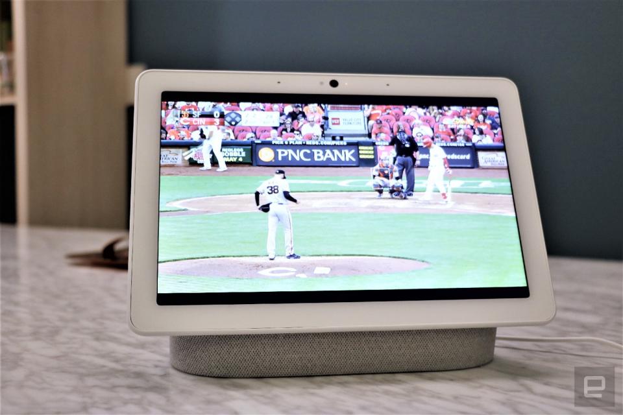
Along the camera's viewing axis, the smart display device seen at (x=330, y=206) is 56.5 centimetres out.
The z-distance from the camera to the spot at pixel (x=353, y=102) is 58.7 centimetres.
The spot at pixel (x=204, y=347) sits 54.9 centimetres from the camera.
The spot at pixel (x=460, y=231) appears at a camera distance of 57.5 centimetres.
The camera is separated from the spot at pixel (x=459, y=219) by 57.8 centimetres.
